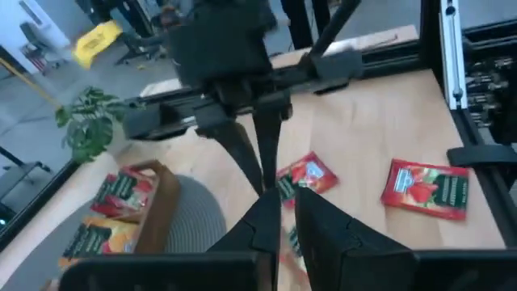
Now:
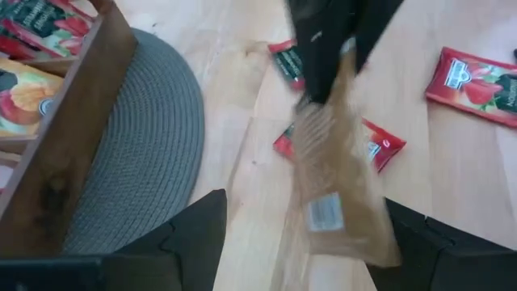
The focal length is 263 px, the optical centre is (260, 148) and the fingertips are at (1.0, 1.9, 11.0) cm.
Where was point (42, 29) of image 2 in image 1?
[125, 195]
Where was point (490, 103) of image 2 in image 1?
[430, 200]
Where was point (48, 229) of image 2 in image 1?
out of view
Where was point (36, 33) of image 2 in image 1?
[122, 198]
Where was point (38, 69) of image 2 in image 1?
[123, 221]
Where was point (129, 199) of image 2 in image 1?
out of view
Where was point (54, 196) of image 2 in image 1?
out of view
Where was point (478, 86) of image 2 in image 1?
[419, 188]
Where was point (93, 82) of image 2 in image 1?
[154, 223]
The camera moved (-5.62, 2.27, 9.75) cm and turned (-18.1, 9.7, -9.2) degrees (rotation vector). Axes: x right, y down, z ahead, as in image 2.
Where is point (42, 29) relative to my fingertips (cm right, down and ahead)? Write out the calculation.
Same point in image 1: (125, 195)
Lens distortion: small
Without the rotation = (125, 195) rotated by (18.1, -9.7, 9.2) degrees = (62, 83)
Parallax in y = 83 - 29 = 54 px
Pixels from centre = 83 - 148 = -65 px
Depth = (focal length * move down - pixels from centre * move ahead) / parallax = (263 * 2.27 - (-65) * 9.75) / 54 = (597.01 - (-633.75)) / 54 = 1230.76 / 54 = 22.8 cm
Right of the camera ≈ -19.2 cm
Down from the camera ≈ -10.5 cm
From the fingertips = (right, down, depth) - fingertips = (-19.2, -10.5, 22.8) - (1.0, 1.9, 11.0) = (-20.2, -12.4, 11.8) cm
Would the fingertips close on that exact spot? no
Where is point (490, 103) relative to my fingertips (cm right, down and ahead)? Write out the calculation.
Same point in image 1: (430, 200)
Lens distortion: small
Without the rotation = (430, 200) rotated by (18.1, -9.7, 9.2) degrees = (367, 136)
Parallax in x = 367 - 490 = -123 px
Pixels from centre = 367 - 260 = 107 px
Depth = (focal length * move right - pixels from centre * move ahead) / parallax = (263 * (-5.62) - 107 * 9.75) / (-123) = (-1478.06 - 1043.25) / (-123) = -2521.31 / (-123) = 20.5 cm
Right of the camera ≈ 18.2 cm
Down from the camera ≈ -3.6 cm
From the fingertips = (right, down, depth) - fingertips = (18.2, -3.6, 20.5) - (1.0, 1.9, 11.0) = (17.2, -5.5, 9.5) cm
Would the fingertips close on that exact spot? no
